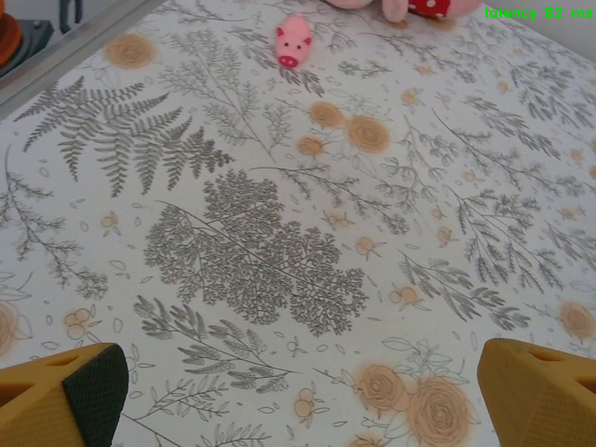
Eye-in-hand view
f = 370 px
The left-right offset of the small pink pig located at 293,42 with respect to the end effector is 0.2 inches to the left.
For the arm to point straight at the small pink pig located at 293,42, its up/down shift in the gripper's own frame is 3.1 inches up.
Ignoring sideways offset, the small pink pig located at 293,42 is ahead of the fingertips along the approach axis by 11.2 inches.
